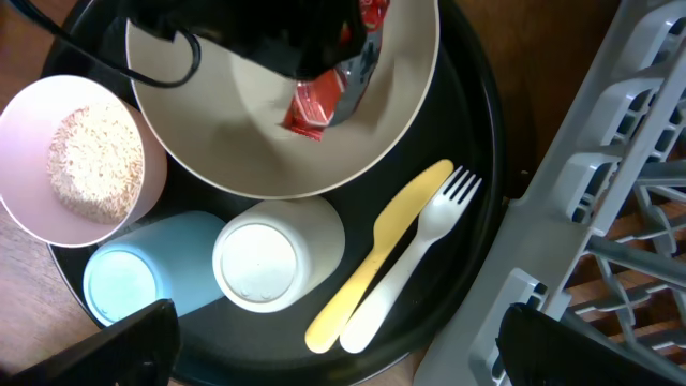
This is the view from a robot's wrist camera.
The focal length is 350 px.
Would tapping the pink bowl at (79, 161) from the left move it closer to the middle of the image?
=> yes
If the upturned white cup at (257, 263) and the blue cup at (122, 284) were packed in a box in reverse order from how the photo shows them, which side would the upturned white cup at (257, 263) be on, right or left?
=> left
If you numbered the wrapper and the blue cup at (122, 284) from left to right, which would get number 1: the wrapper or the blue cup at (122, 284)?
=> the blue cup
